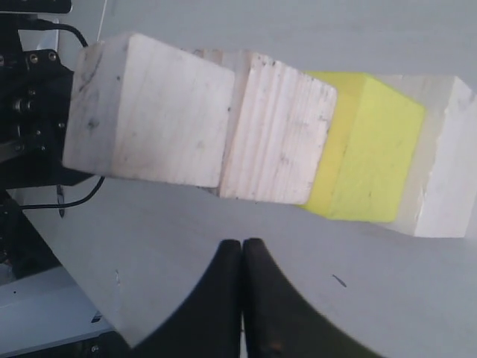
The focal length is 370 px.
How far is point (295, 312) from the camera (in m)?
0.076
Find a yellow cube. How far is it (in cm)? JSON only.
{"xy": [375, 130], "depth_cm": 15.9}
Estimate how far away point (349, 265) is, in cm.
28.4
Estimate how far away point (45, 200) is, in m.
0.826
